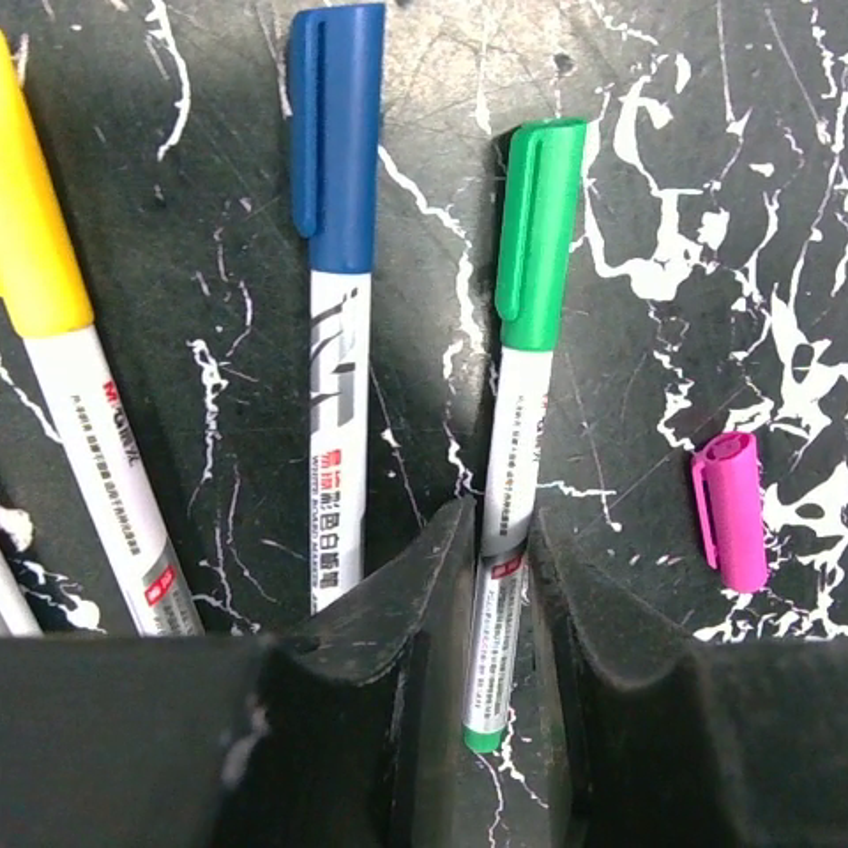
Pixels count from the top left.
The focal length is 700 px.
Say whether the white pen @ <7, 204> is left of the gripper. Reply YES or NO. -> YES
how far till the fingertips are even with the green cap @ <545, 159> -> 3 cm
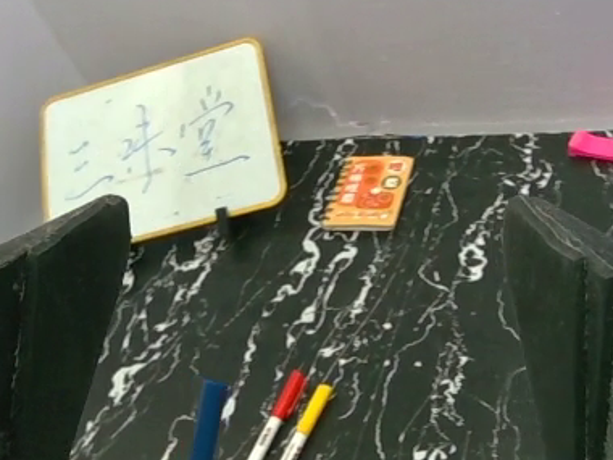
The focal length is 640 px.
Say whether the blue-capped pen is left of the gripper. Reply YES or NO. -> YES
